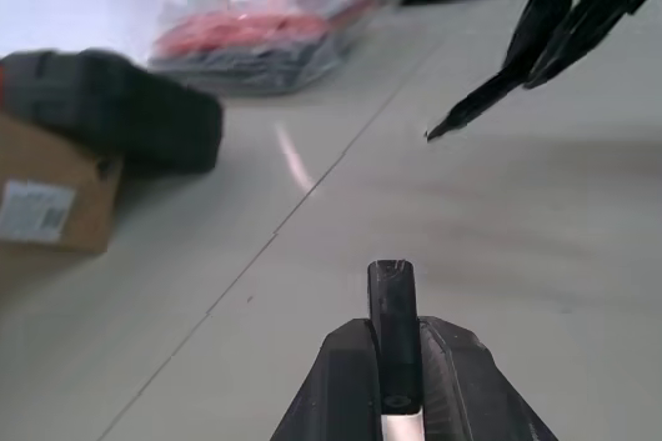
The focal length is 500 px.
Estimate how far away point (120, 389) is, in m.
0.280
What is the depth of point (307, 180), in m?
0.400
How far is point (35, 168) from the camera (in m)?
0.331
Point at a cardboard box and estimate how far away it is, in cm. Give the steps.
Location: (25, 168)
Opposite edges: (14, 241), (35, 127)
Apparent span = √((35 − 14)² + (241 − 127)²) = 116 px
True span ≈ 8.0 cm
Distance = focal length × true span / apparent span = 500 × 8.0 / 116 = 34.5 cm
